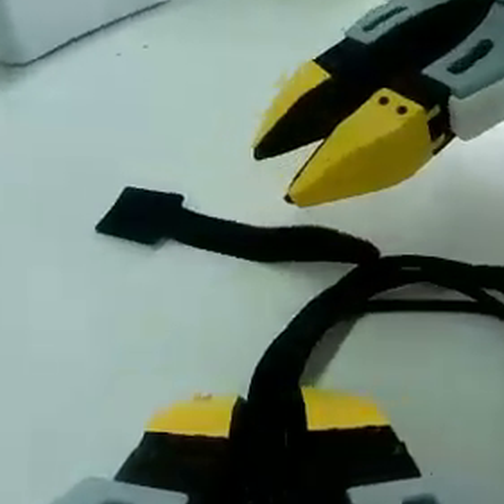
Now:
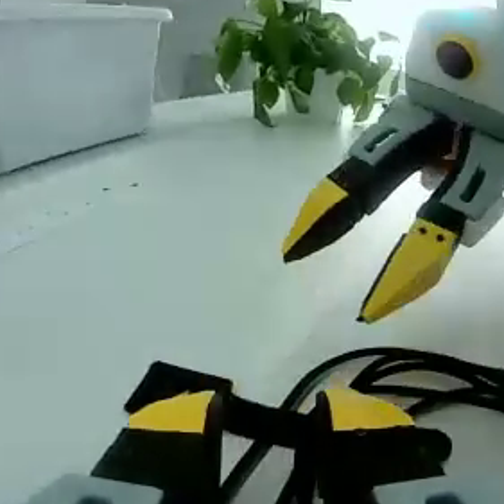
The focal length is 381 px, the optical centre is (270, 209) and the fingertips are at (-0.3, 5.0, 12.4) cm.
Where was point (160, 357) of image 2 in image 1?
[133, 184]
